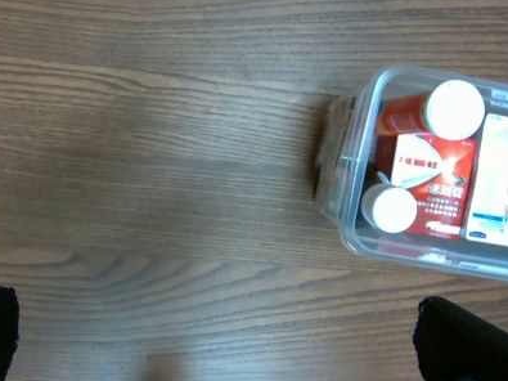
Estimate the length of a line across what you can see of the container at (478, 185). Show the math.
True size ≈ 14.0 cm
Opposite edges: (463, 273), (497, 83)
Apparent size = √((497 - 463)² + (273 - 83)²) = 193 px
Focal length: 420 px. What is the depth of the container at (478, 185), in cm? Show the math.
Depth = focal length × true size / apparent size = 420 × 14.0 / 193 = 30.5 cm
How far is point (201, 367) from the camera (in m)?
0.381
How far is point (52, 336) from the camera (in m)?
0.367
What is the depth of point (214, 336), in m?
0.380
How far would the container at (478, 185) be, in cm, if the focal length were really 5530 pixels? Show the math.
Depth = focal length × true size / apparent size = 5530 × 14.0 / 193 = 401.1 cm
